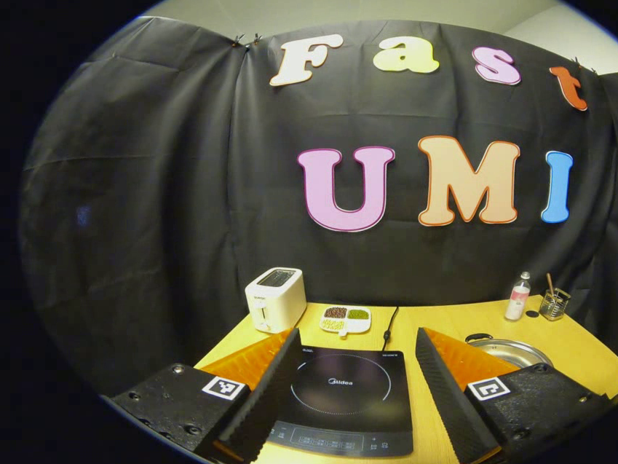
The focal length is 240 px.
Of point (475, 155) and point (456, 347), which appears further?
point (475, 155)

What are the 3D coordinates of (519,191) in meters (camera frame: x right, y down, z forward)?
(0.641, -0.146, 0.492)

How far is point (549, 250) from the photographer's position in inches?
18.67

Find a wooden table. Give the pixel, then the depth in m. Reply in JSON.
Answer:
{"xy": [461, 323], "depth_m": 0.542}

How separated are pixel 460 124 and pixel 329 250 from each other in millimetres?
620

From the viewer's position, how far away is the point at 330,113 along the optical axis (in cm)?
65.5

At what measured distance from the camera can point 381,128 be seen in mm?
608

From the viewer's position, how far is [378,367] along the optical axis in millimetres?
397

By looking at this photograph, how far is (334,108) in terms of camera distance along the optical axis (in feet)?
2.12

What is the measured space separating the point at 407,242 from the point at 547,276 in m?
0.52

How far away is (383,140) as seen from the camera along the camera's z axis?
0.61 meters

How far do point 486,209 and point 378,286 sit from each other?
0.45 meters

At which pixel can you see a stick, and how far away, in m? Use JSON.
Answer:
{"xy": [549, 282], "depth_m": 0.420}

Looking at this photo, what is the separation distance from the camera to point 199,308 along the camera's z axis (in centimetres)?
73.4

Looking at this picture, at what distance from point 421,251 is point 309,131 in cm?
56.6

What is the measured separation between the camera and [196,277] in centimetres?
73.6

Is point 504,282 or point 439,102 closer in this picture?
point 439,102

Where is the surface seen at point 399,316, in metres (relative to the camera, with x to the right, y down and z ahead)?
(0.277, 0.310, 0.655)

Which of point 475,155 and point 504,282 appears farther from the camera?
point 504,282
